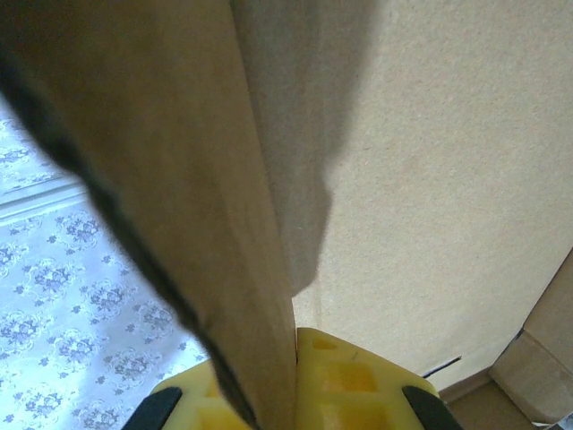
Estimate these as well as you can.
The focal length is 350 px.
The photo places the surface at (95, 390) at a depth of 53.4 centimetres.
The distance between the lens and the surface at (55, 267) is 53.9 centimetres.
The distance from the camera to the surface at (106, 294) is 55.1 centimetres.
